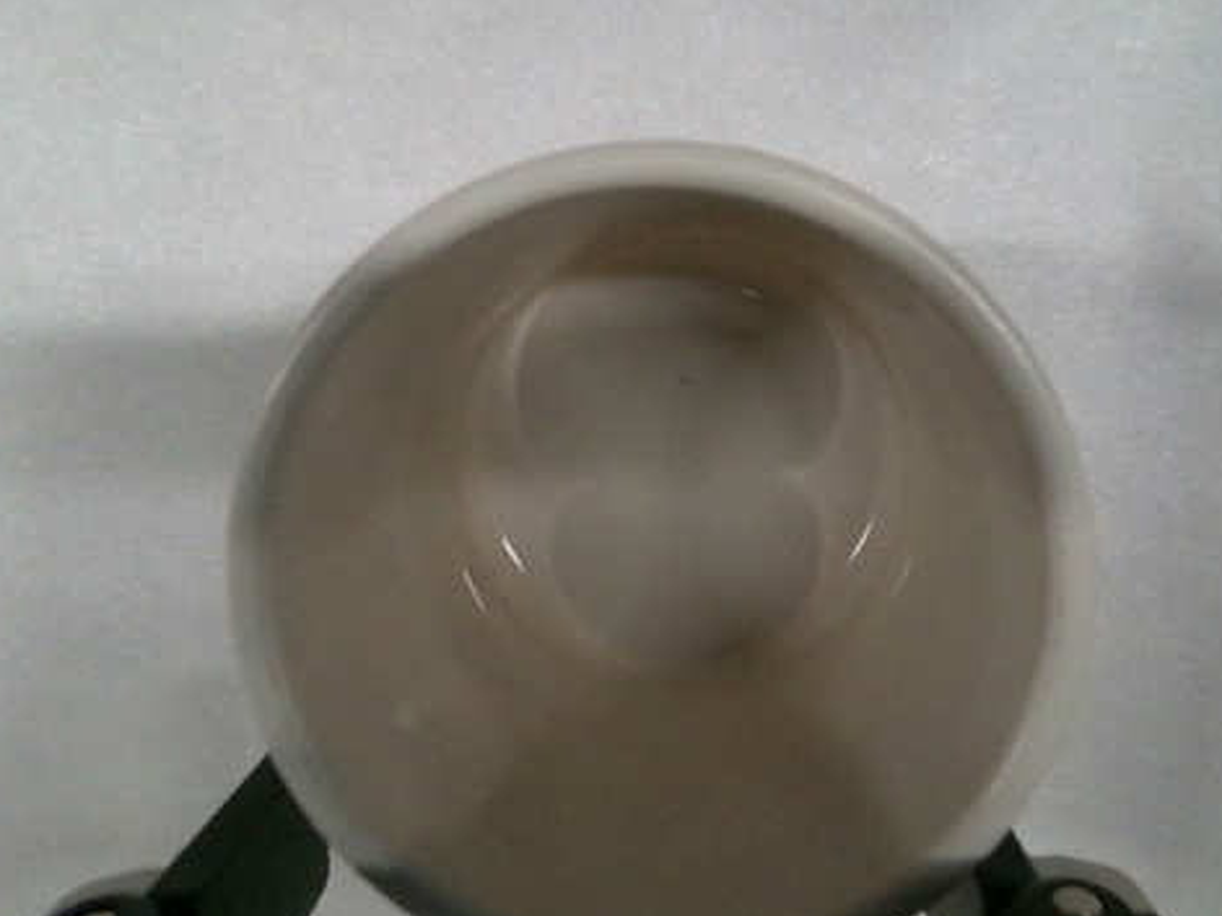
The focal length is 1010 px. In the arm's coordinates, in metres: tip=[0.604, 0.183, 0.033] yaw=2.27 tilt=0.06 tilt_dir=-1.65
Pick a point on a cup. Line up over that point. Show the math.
Cup: at (660, 530)
Spot straight below the gripper: (619, 759)
Gap right in the image ≈ 0.006 m
Gap up in the image ≈ 0.032 m
Image right, in the arm's axes = (cos(yaw), sin(yaw)) = (cos(2.27), sin(2.27)) = (-0.644, 0.765)
Image up, in the arm's axes = (-sin(yaw), cos(yaw)) = (-0.765, -0.644)
Move = gap right × image right + gap up × image up = 0.006 × (-0.644, 0.765) + 0.032 × (-0.765, -0.644) = (-0.028, -0.016) m
Goal = tip + move = (0.604, 0.183) + (-0.028, -0.016) = (0.576, 0.167) m
Length of the move = √((-0.028)² + (-0.016)²) = 0.032 m
Lined up to begin with (within 0.02 m)? 0.032 ≥ 0.02, so no
